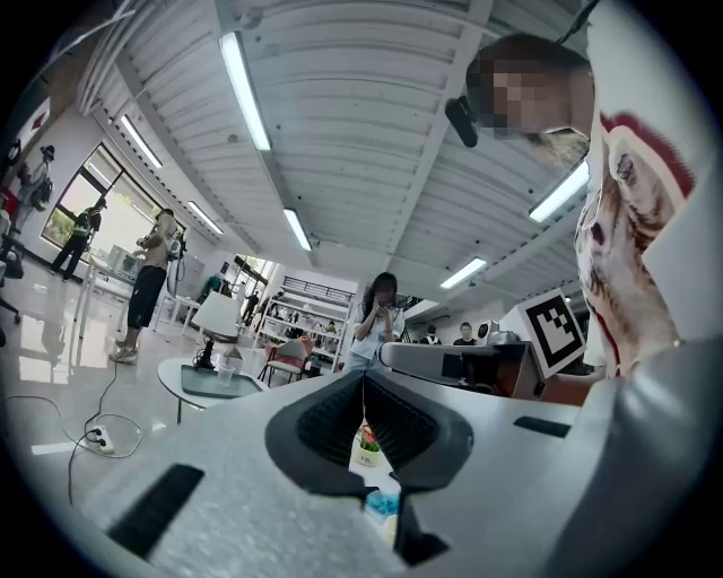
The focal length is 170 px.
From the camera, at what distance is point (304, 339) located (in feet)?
8.612

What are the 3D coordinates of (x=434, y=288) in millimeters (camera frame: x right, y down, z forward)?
(1970, -3, 4494)

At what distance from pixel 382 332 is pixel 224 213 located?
14.593 feet

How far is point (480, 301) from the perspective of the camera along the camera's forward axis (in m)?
4.464

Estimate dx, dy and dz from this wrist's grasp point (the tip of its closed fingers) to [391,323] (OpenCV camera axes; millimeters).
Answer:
(204, 206, 1129)

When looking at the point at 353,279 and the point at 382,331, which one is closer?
the point at 382,331

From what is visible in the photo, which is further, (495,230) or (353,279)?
(353,279)

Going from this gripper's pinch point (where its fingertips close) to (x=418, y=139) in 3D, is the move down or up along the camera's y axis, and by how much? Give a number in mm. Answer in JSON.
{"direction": "up", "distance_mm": 1578}

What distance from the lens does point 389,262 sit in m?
3.578

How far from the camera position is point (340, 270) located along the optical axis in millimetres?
4843

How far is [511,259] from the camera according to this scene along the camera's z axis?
8.102 feet

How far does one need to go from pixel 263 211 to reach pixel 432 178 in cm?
315.5

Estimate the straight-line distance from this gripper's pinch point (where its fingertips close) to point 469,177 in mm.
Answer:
2327

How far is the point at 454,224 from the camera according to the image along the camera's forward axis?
7.637 feet

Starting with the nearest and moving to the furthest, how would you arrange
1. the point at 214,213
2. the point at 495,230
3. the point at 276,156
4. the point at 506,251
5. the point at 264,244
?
the point at 276,156 < the point at 495,230 < the point at 506,251 < the point at 214,213 < the point at 264,244

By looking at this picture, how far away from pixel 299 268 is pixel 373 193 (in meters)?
3.539

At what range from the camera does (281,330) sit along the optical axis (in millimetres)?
3983

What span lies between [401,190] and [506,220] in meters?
1.578

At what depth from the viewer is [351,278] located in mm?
4790

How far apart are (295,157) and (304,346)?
105.56 inches

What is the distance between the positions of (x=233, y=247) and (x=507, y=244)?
22.788 feet

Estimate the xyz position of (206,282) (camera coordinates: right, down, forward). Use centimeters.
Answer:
(-516.3, -19.1, 446.4)

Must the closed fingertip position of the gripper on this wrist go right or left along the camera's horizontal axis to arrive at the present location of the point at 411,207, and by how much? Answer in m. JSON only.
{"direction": "right", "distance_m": 0.619}

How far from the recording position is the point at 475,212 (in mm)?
2009

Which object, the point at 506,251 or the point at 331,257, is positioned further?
the point at 331,257

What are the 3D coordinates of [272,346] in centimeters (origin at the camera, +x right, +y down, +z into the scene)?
(-140.1, 89.8, 240.7)

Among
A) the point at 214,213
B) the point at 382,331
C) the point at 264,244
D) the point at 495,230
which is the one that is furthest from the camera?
the point at 264,244
